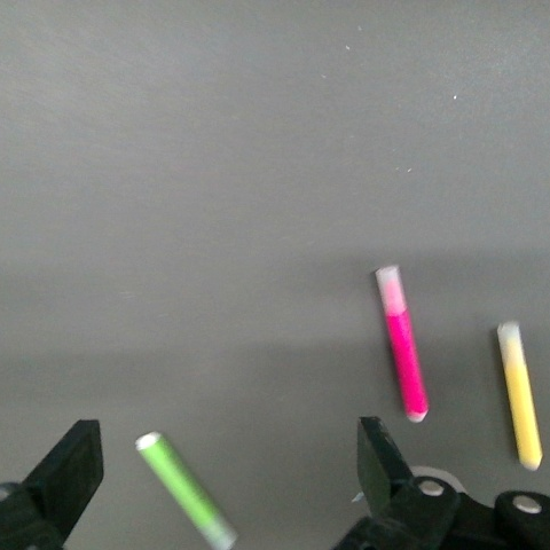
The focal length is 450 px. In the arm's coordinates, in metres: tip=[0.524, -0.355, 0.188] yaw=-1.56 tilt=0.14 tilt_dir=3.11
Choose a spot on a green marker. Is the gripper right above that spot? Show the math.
Green marker: at (183, 489)
Going straight down, the gripper lands at: (247, 304)
Gap right in the picture ≈ -0.060 m
Gap up in the picture ≈ -0.162 m
Picture right, in the arm's axes = (cos(yaw), sin(yaw)) = (cos(-1.56), sin(-1.56)) = (0.011, -1.000)
Picture up, in the arm's axes = (-sin(yaw), cos(yaw)) = (1.000, 0.011)
Move = gap right × picture right + gap up × picture up = -0.060 × (0.011, -1.000) + (-0.162) × (1.000, 0.011) = (-0.163, 0.058) m
New position = tip + move = (0.524, -0.355) + (-0.163, 0.058) = (0.361, -0.297) m
Distance to move = √((-0.163)² + 0.058²) = 0.173 m
Lined up (within 0.02 m)? 0.173 ≥ 0.02, so no
